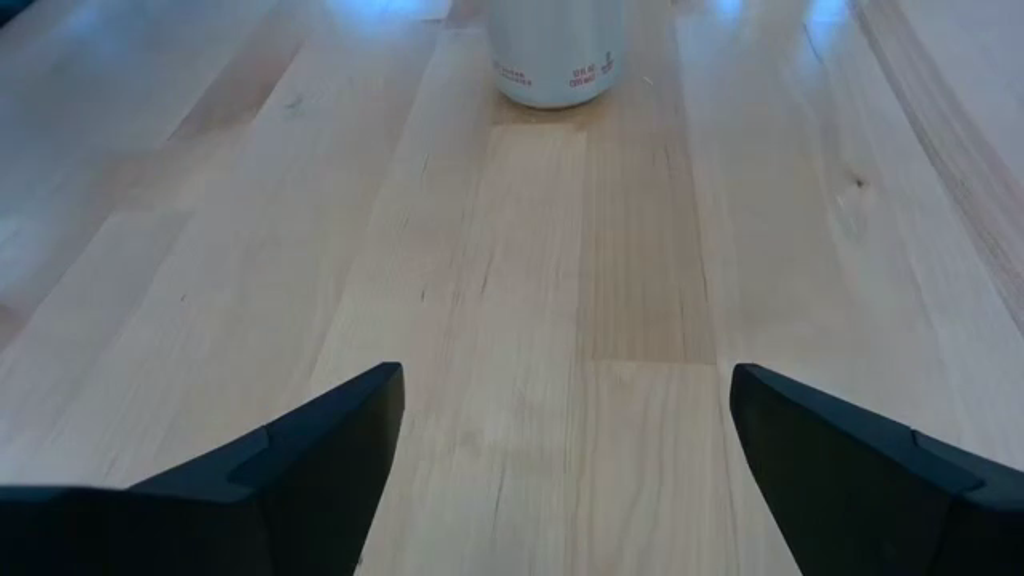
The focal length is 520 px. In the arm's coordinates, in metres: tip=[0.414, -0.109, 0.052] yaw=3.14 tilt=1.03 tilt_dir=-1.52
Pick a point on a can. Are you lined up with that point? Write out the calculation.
Can: pixel (556, 37)
Going straight down, the gripper lands at: (570, 477)
Gap right in the image ≈ 0.007 m (measured in the arm's xy plane; from this camera angle, the point appears left of the landing spot)
Gap up in the image ≈ 0.183 m
Image right, in the arm's axes = (cos(yaw), sin(yaw)) = (cos(3.14), sin(3.14)) = (-1.000, 0.002)
Image up, in the arm's axes = (-sin(yaw), cos(yaw)) = (-0.002, -1.000)
Move = gap right × image right + gap up × image up = 0.007 × (-1.000, 0.002) + 0.183 × (-0.002, -1.000) = (-0.007, -0.183) m
Goal = tip + move = (0.414, -0.109) + (-0.007, -0.183) = (0.407, -0.292) m
Length of the move = √((-0.007)² + (-0.183)²) = 0.183 m
Lined up (within 0.02 m)? 0.183 ≥ 0.02, so no
